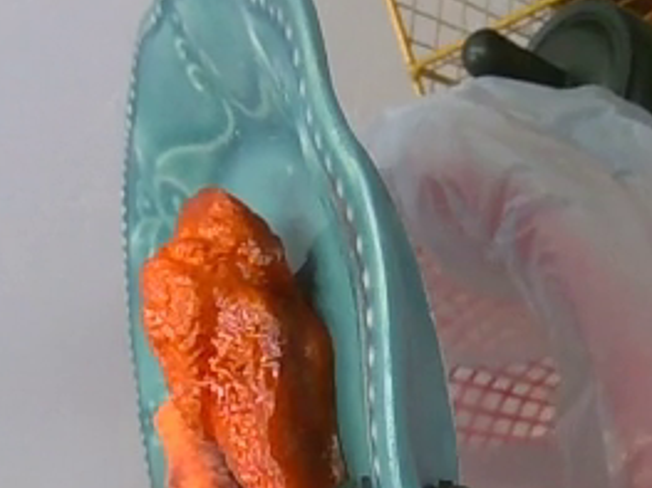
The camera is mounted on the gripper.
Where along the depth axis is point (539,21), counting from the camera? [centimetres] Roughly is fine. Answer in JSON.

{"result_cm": 36}

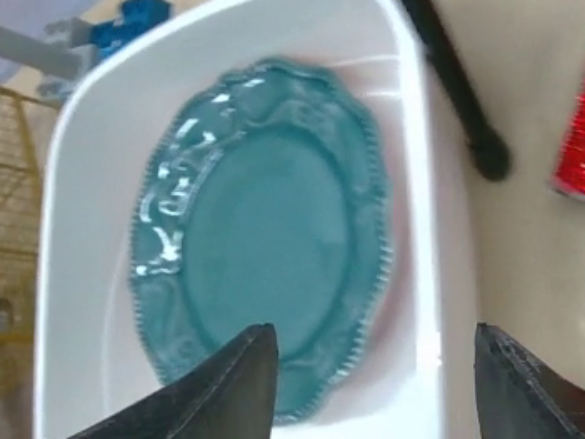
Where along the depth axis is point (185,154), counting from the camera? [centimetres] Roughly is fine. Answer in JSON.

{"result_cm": 42}

